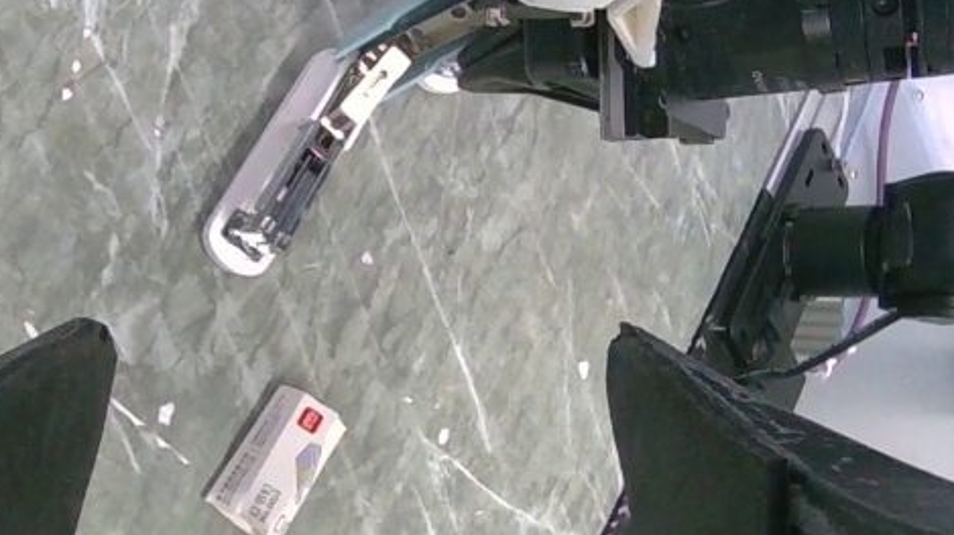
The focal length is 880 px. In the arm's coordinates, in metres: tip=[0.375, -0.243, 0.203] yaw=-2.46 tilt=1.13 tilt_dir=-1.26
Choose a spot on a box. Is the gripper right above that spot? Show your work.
Box: pixel (257, 493)
Going straight down, the gripper lands at: (27, 332)
Gap right in the image ~ 0.083 m
Gap up in the image ~ -0.058 m
Image right, in the arm's axes = (cos(yaw), sin(yaw)) = (cos(-2.46), sin(-2.46)) = (-0.777, -0.630)
Image up, in the arm's axes = (-sin(yaw), cos(yaw)) = (0.630, -0.777)
Move = gap right * image right + gap up * image up = 0.083 * (-0.777, -0.630) + (-0.058) * (0.630, -0.777) = (-0.101, -0.007) m
Target = tip + move = (0.375, -0.243) + (-0.101, -0.007) = (0.274, -0.250) m
Distance to move = sqrt((-0.101)**2 + (-0.007)**2) = 0.101 m
Lined up (within 0.02 m)? 0.101 >= 0.02, so no
